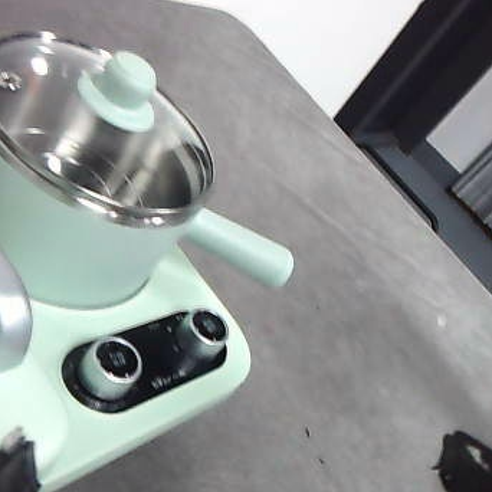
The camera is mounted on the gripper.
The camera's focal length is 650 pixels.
In this image, is the mint-green knob @ column 118, row 92 narrower than 100 millimeters? Answer yes or no.
Yes
